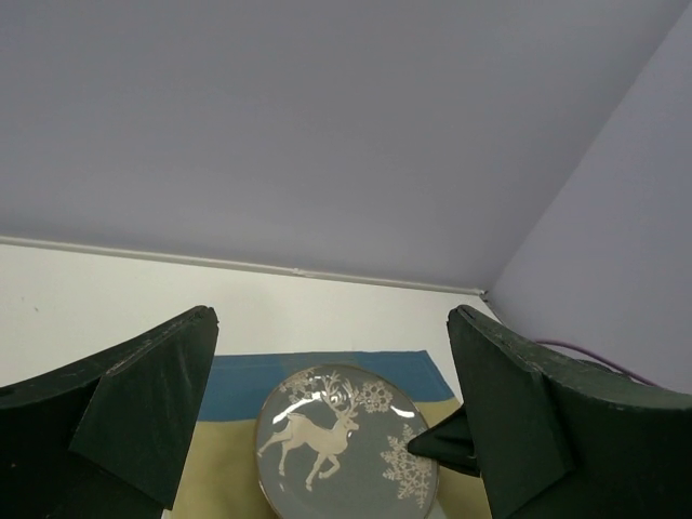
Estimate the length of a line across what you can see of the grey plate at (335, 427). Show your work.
Real size ≈ 17.6 cm
Opposite edges: (256, 442), (407, 442)
Size in pixels = 407 - 256 = 151 px
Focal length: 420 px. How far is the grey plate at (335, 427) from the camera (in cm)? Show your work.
Depth = focal length · real size / size in pixels = 420 · 17.6 / 151 = 49.0 cm
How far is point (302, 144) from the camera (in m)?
0.716
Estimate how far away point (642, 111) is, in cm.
84.0
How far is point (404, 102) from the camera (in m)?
0.728
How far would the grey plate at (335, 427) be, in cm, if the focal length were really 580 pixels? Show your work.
Depth = focal length · real size / size in pixels = 580 · 17.6 / 151 = 67.6 cm
